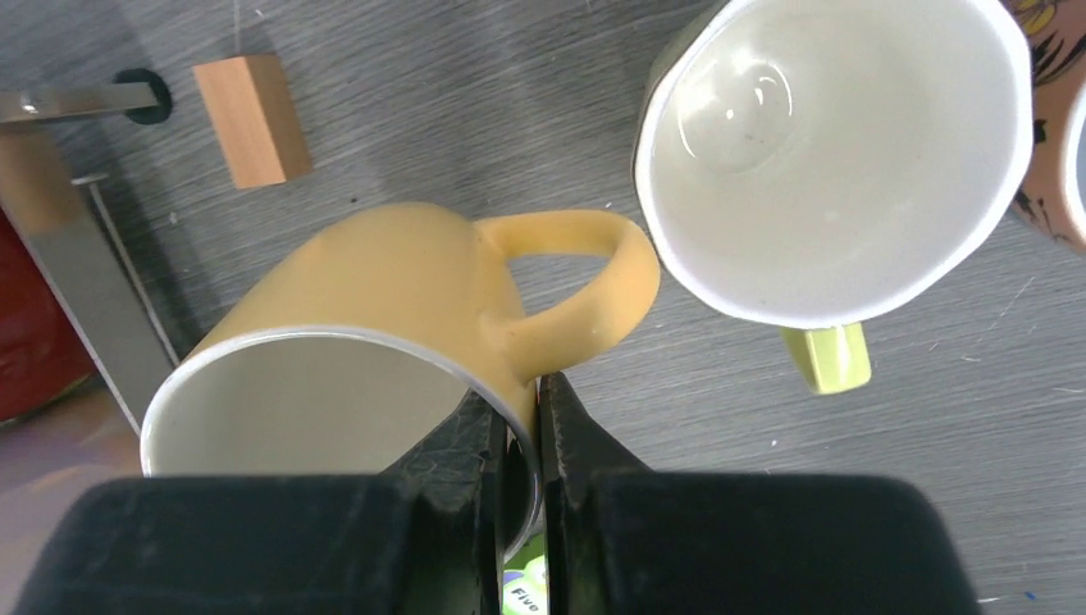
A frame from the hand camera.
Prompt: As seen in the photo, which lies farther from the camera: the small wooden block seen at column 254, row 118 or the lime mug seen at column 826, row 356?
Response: The small wooden block.

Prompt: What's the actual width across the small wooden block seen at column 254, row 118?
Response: About 3.4 centimetres.

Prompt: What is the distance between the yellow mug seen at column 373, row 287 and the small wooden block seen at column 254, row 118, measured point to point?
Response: About 16.0 centimetres.

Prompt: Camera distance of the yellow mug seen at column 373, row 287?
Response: About 11.0 centimetres.

